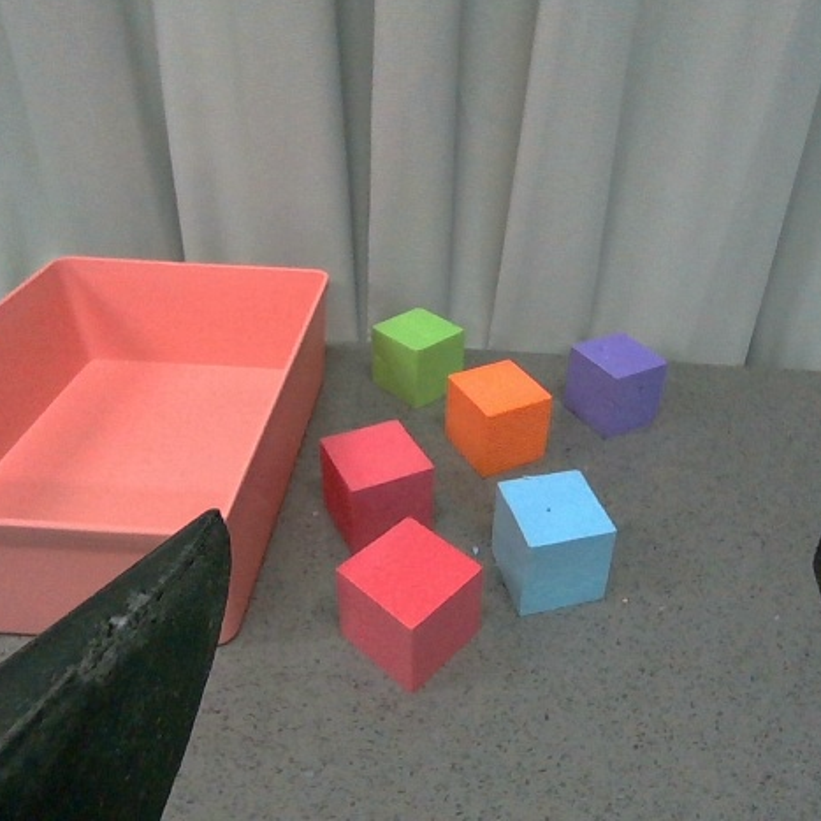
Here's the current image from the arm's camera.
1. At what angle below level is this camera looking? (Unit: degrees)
33 deg
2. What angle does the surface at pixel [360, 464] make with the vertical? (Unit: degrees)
88 deg
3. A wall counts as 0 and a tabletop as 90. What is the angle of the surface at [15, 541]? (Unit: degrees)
6 deg
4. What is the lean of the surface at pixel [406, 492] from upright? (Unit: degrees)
0 deg
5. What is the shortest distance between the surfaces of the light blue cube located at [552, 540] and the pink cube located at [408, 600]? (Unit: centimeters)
2.7 cm
